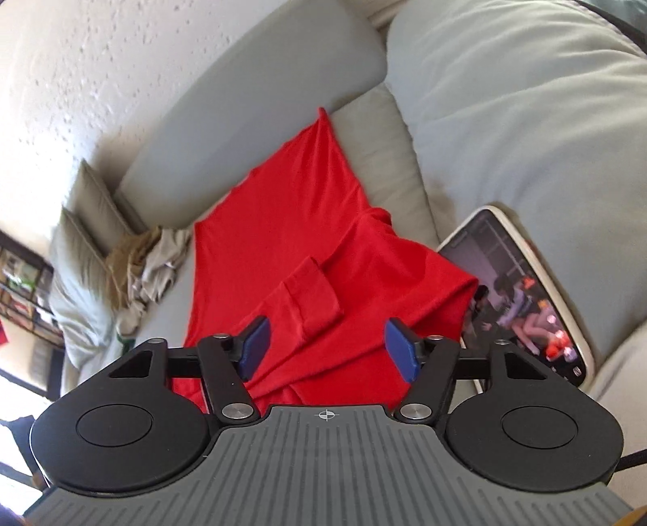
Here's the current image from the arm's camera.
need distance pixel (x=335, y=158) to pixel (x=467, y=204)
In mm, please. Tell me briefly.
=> ~249 millimetres
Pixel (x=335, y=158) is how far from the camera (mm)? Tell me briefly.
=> It's 441 millimetres away.
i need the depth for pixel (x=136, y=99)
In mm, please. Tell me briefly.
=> Depth: 668 millimetres.
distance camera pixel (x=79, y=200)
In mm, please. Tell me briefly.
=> Pixel (x=79, y=200) sits about 771 millimetres away.
